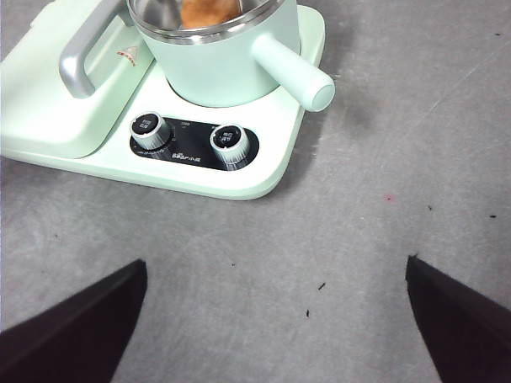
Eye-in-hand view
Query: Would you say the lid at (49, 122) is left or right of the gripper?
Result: left
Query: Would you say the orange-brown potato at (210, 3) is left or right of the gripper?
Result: left
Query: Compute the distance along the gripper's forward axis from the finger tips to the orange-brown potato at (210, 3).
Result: 28.4 cm
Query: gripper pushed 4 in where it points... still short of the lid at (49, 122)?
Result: yes
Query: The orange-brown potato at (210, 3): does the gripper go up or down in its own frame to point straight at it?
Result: up
